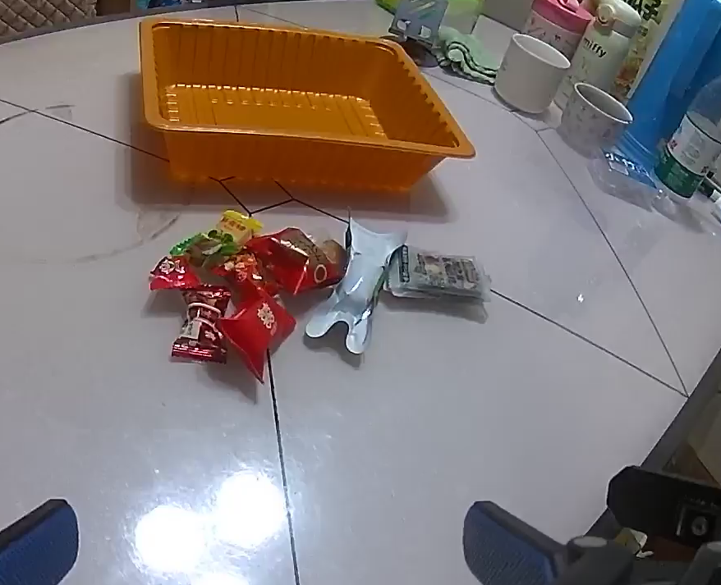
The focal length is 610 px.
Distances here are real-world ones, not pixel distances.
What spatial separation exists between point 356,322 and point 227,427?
0.119 meters

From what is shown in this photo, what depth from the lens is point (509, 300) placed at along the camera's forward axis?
509mm

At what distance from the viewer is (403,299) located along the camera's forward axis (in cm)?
46.7

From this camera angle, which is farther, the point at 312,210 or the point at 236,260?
the point at 312,210

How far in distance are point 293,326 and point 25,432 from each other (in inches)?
7.43

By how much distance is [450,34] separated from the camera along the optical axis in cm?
79.7

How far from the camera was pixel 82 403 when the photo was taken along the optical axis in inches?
12.89

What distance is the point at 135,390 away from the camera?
345 mm

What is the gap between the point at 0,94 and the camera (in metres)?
0.504

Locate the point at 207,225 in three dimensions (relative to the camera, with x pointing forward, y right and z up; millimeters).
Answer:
(459, -116, 53)

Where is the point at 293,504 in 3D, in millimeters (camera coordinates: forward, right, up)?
(329, -36, -119)

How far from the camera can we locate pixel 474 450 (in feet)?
1.289

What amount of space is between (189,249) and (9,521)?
0.722 ft

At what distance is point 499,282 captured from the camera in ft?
1.702

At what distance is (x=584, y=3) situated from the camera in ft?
2.817

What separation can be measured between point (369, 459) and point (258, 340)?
3.92 inches

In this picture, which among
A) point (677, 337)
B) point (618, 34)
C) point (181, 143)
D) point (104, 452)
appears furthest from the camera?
point (618, 34)

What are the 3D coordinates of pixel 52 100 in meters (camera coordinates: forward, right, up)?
(0.517, -0.289, 0.194)

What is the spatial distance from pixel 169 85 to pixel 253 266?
0.923 ft

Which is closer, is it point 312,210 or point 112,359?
point 112,359

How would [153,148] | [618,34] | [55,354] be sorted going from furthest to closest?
1. [618,34]
2. [153,148]
3. [55,354]

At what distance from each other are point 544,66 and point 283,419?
1.942 feet

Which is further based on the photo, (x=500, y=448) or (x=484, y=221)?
(x=484, y=221)
